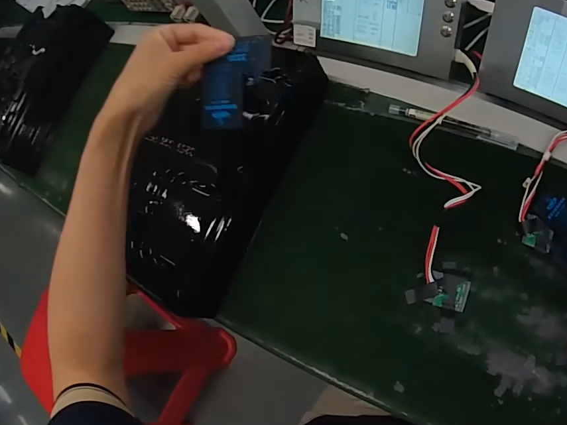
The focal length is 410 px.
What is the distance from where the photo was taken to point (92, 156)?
0.305 metres

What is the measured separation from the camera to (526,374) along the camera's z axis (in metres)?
0.303

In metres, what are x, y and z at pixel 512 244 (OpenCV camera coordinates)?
(0.216, 0.027, 0.341)

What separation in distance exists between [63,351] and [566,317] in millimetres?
452

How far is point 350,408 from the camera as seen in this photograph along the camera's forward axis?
525 millimetres

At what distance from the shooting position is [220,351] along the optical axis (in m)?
1.181

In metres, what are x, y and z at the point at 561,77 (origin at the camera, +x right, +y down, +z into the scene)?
(0.260, -0.138, 0.309)

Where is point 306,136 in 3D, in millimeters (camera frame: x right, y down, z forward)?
(24, -84, 448)

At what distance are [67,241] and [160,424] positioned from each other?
3.041ft

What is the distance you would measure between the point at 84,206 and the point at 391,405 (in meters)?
0.324

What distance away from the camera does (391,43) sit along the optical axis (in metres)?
0.395

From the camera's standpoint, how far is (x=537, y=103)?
34.0cm

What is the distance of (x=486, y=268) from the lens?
0.343m

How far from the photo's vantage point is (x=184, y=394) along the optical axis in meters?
1.048

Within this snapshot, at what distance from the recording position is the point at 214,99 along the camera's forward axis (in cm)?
33.0
